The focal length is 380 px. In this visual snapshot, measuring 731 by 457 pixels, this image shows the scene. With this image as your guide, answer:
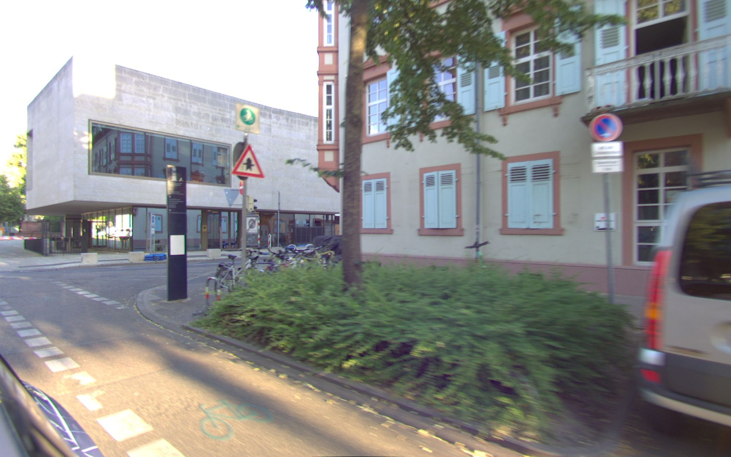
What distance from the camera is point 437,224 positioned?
10969mm

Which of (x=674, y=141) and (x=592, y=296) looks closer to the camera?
(x=592, y=296)

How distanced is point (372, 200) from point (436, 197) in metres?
2.46

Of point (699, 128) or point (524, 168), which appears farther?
point (524, 168)

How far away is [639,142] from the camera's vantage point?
7.94 m

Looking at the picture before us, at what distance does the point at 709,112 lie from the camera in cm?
719

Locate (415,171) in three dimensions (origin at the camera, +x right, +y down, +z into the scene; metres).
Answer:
(1.69, -1.63, 11.54)

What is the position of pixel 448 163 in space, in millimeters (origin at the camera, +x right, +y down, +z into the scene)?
(2520, -1773, 10812)

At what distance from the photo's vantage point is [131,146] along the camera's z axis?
109ft

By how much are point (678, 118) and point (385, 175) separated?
7328 millimetres

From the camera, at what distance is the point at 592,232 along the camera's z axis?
849 centimetres

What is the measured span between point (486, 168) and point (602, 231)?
10.1ft

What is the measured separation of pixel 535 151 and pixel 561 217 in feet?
5.47

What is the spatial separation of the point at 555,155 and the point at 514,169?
99 cm

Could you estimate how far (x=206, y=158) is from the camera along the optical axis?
1501 inches

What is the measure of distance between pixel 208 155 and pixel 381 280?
120ft

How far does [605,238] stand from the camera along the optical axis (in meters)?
8.33

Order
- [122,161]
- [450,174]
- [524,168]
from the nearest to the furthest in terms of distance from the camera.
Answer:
[524,168]
[450,174]
[122,161]

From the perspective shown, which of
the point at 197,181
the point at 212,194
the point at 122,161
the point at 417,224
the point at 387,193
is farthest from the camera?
the point at 197,181

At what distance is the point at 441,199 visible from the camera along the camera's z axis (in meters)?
10.9

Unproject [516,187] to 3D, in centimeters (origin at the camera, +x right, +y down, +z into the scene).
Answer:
(394, -96, 955)

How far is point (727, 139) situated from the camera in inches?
277
